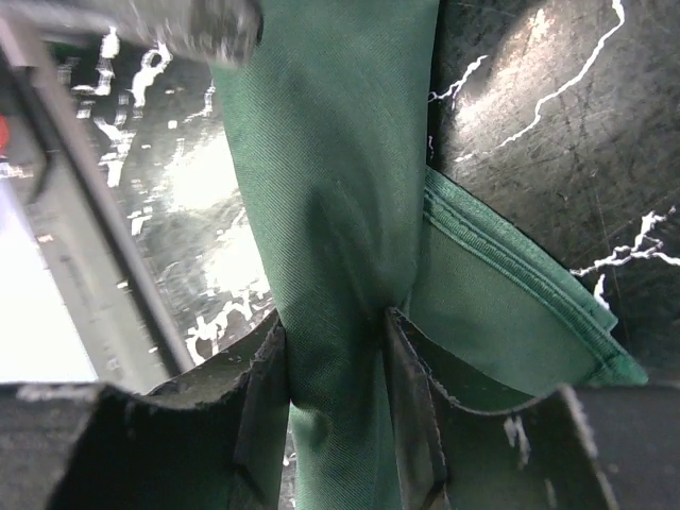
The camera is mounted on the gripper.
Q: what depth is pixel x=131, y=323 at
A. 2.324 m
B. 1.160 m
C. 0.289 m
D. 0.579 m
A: C
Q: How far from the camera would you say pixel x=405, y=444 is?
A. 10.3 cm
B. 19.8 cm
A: A
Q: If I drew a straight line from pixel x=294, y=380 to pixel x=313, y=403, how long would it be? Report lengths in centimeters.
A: 0.9 cm
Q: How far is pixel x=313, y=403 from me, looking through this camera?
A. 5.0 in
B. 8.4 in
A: A
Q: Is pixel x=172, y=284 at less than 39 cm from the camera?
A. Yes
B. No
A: A
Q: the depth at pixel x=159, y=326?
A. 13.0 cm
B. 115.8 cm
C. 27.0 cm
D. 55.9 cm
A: C
